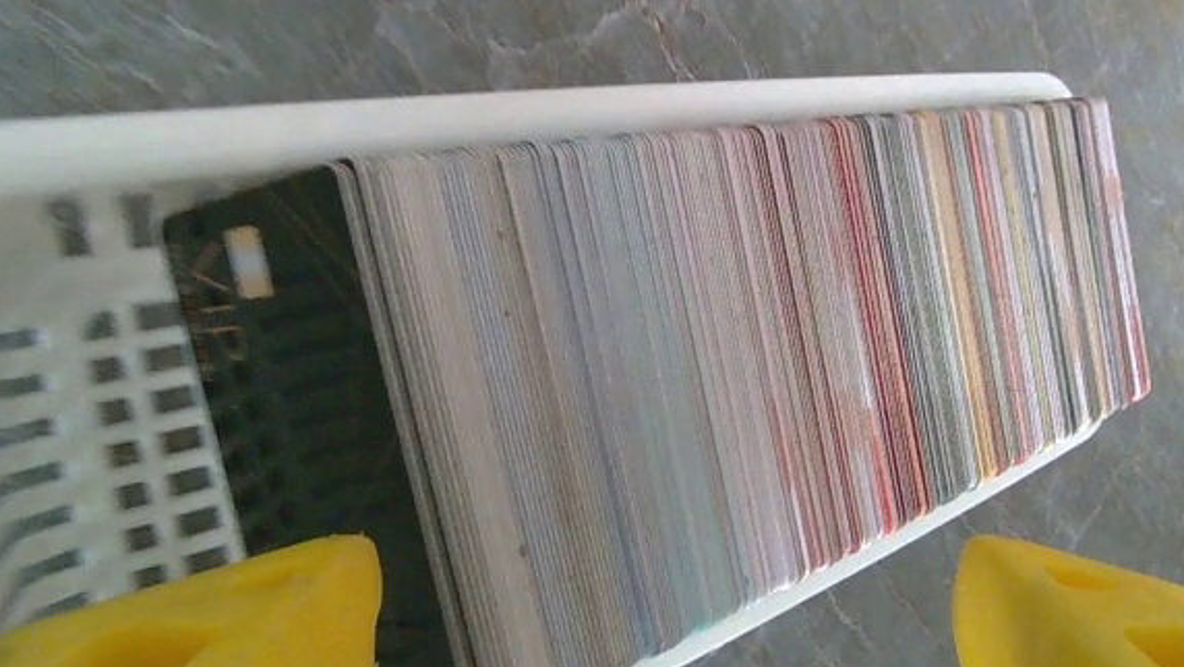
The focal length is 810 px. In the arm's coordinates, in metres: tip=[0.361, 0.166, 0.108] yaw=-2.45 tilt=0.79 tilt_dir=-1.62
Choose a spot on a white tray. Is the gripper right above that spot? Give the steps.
White tray: pixel (73, 489)
Going straight down, the gripper lands at: (549, 525)
Error right in the image ≈ -0.059 m
Error up in the image ≈ 0.004 m
Image right, in the arm's axes = (cos(yaw), sin(yaw)) = (cos(-2.45), sin(-2.45)) = (-0.770, -0.638)
Image up, in the arm's axes = (-sin(yaw), cos(yaw)) = (0.638, -0.770)
Move = error right * image right + error up * image up = -0.059 * (-0.770, -0.638) + 0.004 * (0.638, -0.770) = (0.048, 0.035) m
Goal = tip + move = (0.361, 0.166) + (0.048, 0.035) = (0.409, 0.201) m
Length of the move = sqrt(0.048^2 + 0.035^2) = 0.059 m
Lined up (within 0.02 m)? 0.059 >= 0.02, so no
